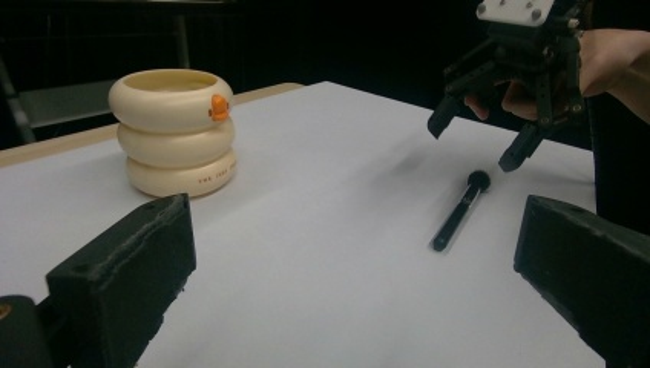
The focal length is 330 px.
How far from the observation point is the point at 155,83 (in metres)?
0.323

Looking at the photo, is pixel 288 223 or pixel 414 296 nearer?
pixel 414 296

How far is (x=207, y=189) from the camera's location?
0.314 metres

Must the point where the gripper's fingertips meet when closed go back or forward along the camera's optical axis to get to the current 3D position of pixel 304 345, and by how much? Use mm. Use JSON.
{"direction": "forward", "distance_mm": 86}

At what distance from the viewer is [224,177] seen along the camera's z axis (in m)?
0.324

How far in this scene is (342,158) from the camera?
1.358ft

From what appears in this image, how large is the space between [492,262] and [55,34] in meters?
1.795

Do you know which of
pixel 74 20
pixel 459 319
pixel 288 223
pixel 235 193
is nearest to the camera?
pixel 459 319

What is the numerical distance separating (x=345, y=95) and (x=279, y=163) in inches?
11.76

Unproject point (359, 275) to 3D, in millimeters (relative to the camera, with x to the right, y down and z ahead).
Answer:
(26, 69, 252)

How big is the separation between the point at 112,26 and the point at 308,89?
4.443ft

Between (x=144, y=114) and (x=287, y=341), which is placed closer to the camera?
(x=287, y=341)

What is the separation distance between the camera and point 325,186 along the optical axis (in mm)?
357

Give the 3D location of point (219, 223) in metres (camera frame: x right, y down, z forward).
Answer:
(-0.092, 0.034, 0.289)

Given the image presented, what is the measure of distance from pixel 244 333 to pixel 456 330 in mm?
137

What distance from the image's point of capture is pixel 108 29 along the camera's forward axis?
58.17 inches

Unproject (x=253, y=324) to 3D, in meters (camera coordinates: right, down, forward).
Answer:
(-0.045, 0.088, 0.209)

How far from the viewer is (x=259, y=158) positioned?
395mm

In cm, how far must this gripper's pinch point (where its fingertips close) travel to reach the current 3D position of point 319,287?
14.3

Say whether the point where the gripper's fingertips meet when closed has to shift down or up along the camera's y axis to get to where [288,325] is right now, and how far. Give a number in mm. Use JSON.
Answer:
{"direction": "down", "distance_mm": 83}

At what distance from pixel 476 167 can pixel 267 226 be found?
0.929 ft

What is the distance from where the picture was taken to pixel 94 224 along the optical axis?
0.891ft

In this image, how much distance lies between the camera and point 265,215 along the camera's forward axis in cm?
30.5

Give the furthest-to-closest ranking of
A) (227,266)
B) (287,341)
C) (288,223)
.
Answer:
(288,223) → (227,266) → (287,341)

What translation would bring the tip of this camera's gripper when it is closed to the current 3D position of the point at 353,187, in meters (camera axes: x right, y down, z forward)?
(0.021, -0.003, 0.245)

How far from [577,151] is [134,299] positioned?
0.616m

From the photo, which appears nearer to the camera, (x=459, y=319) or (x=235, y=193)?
(x=459, y=319)
